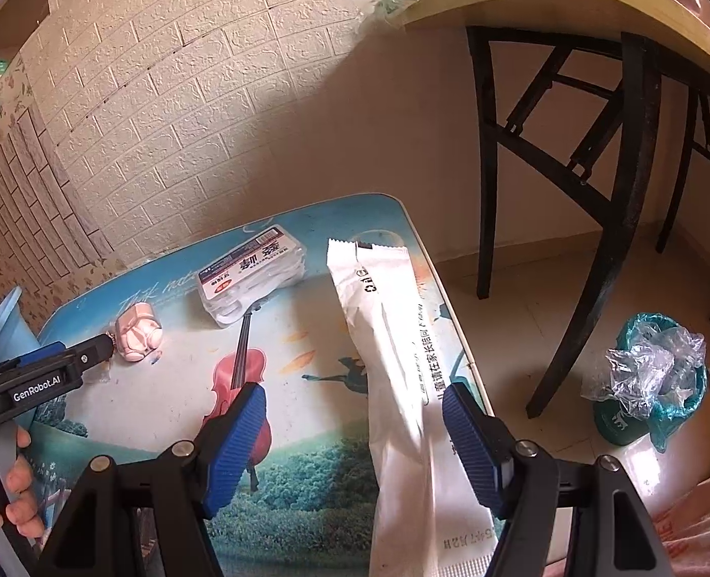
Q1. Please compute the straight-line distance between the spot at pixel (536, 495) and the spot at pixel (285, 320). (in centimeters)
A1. 16.6

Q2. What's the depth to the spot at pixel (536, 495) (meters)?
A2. 0.051

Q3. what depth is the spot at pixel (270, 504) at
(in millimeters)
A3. 106

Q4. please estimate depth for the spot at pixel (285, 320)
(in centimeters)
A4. 19.0

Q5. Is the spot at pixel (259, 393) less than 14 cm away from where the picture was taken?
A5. yes

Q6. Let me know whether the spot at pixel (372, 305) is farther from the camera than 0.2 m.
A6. no

